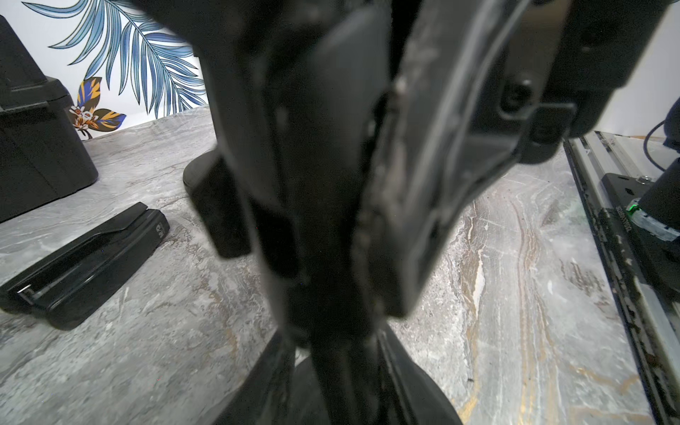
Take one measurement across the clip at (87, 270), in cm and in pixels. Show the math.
True span ≈ 5.4 cm
Edges: (69, 242), (106, 300)
Span in pixels = √((106 − 69)² + (300 − 242)²) = 69 px
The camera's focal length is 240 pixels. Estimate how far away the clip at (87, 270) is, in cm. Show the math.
Depth = focal length × true span / span in pixels = 240 × 5.4 / 69 = 18.8 cm
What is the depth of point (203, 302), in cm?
18.4
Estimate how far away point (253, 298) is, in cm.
18.7
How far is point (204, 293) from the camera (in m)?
0.190
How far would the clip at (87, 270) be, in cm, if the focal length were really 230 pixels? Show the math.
Depth = focal length × true span / span in pixels = 230 × 5.4 / 69 = 18.0 cm
